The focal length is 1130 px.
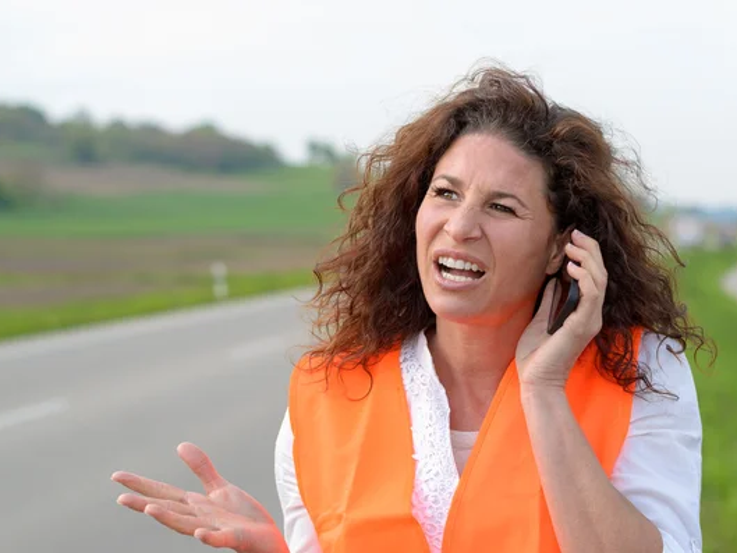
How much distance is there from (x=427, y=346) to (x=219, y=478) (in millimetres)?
582

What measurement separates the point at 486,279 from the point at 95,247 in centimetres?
4214

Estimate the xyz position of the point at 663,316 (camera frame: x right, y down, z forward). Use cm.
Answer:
(70, 10, 266)

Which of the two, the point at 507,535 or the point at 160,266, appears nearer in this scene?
the point at 507,535

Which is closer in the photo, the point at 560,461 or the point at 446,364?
the point at 560,461

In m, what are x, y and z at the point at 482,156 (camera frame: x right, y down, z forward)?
(0.26, -0.27, 2.53)

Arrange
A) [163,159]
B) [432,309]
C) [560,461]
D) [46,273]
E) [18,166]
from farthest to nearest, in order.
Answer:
1. [163,159]
2. [18,166]
3. [46,273]
4. [432,309]
5. [560,461]

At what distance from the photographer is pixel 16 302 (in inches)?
913

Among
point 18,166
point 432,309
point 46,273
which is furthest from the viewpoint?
point 18,166

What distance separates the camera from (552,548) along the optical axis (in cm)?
221

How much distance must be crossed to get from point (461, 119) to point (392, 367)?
2.00 ft

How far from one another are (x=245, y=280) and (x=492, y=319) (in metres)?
27.7

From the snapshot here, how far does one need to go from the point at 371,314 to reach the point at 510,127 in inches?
23.2

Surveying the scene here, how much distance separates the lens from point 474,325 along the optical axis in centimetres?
259

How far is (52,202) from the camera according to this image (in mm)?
57817

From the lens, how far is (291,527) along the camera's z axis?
249cm

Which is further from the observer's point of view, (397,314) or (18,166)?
(18,166)

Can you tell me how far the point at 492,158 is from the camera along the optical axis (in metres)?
2.53

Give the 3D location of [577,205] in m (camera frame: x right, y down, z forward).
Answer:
(0.48, -0.16, 2.61)

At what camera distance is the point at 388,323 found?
2.79m

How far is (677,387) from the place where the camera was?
2361 mm

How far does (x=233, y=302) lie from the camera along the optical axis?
74.3 feet

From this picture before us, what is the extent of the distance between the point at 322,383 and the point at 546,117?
802 millimetres
